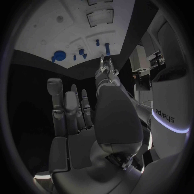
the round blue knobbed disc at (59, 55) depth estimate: 0.191 meters
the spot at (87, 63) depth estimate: 0.356 meters
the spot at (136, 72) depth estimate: 1.409 meters
